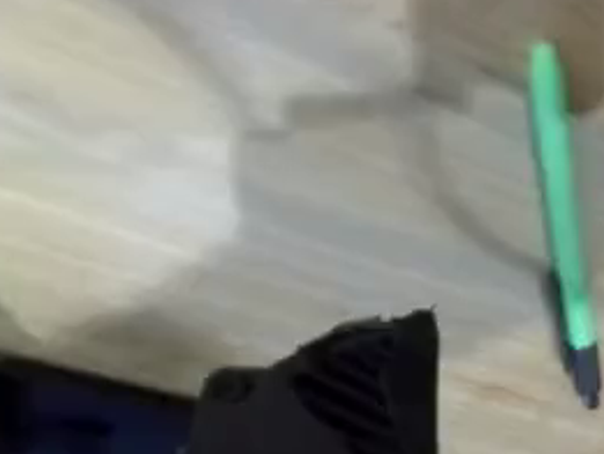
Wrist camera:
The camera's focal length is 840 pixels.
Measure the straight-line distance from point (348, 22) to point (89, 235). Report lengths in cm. 10.5
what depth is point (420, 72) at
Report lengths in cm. 25.4
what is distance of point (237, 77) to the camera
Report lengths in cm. 25.5
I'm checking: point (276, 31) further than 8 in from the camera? Yes
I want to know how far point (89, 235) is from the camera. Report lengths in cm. 27.8
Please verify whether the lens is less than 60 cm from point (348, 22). Yes
